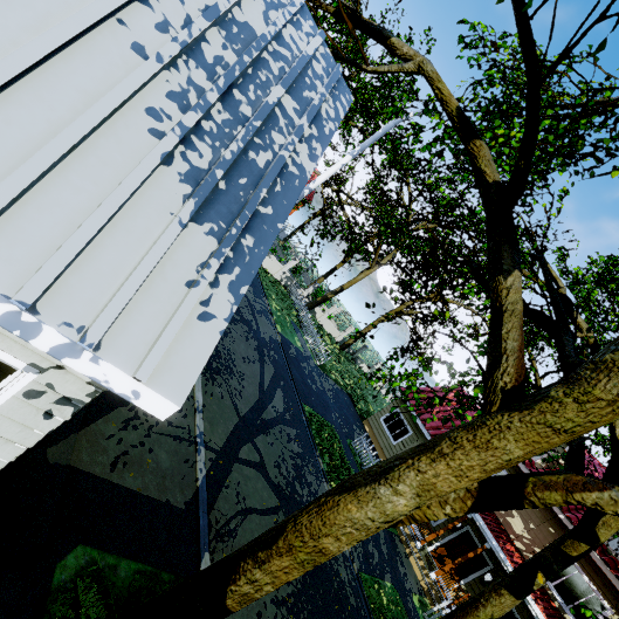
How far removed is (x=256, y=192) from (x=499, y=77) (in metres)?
9.95

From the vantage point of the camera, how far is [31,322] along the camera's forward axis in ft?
7.52

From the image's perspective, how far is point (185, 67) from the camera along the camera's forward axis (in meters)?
3.16

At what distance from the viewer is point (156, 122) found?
293 centimetres

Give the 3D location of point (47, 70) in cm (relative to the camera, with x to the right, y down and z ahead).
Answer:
(-177, -161, 233)

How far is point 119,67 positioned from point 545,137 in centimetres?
697

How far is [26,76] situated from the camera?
7.33ft

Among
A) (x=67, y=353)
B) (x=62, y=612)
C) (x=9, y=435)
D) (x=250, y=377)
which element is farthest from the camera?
(x=250, y=377)

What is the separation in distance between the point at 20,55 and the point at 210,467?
8489 millimetres

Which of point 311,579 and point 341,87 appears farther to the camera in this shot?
point 311,579

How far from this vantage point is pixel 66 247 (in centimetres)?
237

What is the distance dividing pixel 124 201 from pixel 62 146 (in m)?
0.52

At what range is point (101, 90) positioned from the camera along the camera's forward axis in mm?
2596

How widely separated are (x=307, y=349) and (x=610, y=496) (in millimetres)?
21329

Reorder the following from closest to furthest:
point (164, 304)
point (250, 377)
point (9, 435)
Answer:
1. point (164, 304)
2. point (9, 435)
3. point (250, 377)

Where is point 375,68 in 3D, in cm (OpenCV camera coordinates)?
(108, -407, 616)

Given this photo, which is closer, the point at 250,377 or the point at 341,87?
the point at 341,87

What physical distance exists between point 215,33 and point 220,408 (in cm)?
933

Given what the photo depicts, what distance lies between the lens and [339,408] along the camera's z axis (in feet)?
73.8

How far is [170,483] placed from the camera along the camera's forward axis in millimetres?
7311

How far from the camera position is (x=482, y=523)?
16.5 meters

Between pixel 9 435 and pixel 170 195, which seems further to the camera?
pixel 9 435

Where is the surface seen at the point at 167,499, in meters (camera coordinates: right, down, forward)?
(-2.67, 3.51, 7.03)
